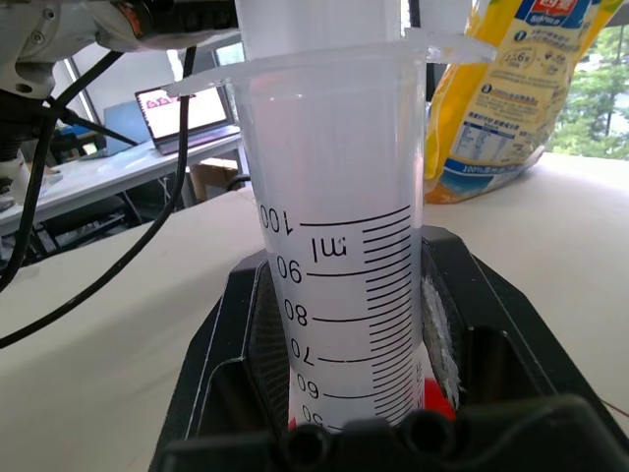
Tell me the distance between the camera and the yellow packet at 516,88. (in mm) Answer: about 378 mm
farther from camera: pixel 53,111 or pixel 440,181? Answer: pixel 440,181
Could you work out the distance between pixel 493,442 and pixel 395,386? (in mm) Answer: about 34 mm
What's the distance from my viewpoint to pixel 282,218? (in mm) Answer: about 72 mm
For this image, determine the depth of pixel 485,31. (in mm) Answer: about 349 mm
